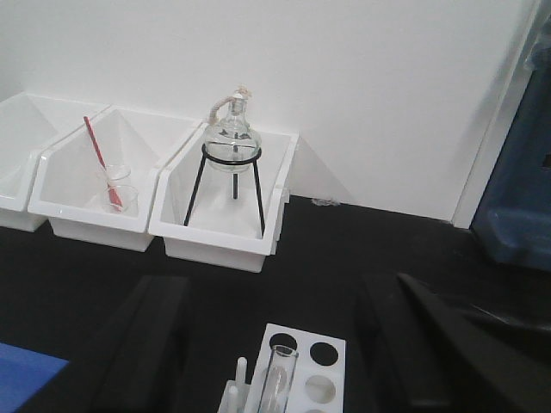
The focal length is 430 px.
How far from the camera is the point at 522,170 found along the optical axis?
0.62 m

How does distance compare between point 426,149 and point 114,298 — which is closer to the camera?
point 114,298

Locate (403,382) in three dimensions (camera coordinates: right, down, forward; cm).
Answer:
(2.3, 3.4, 7.7)

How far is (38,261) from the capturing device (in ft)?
1.79

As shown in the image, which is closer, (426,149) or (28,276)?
(28,276)

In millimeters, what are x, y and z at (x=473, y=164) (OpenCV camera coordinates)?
(300, -46, 660)

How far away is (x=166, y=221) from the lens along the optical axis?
0.55 metres

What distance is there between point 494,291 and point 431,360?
0.57 metres

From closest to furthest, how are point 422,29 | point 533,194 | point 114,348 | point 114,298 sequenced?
point 114,348 → point 114,298 → point 422,29 → point 533,194

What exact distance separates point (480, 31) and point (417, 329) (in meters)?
0.58

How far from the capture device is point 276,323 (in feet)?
1.63

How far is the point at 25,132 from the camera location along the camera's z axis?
70.7 cm

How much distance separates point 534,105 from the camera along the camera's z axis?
0.58 meters

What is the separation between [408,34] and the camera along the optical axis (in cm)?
58.4

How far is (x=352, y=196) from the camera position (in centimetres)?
72.5

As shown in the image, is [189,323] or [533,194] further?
[533,194]

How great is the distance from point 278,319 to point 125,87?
0.45m

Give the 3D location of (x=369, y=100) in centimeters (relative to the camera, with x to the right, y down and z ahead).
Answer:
(13.8, -14.0, 63.7)

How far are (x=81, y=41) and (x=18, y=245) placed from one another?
12.60 inches

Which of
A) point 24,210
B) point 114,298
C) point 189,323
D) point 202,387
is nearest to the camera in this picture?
point 189,323

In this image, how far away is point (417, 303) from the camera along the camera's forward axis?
99 mm

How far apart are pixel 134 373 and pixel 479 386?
0.06 m

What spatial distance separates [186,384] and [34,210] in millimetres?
296
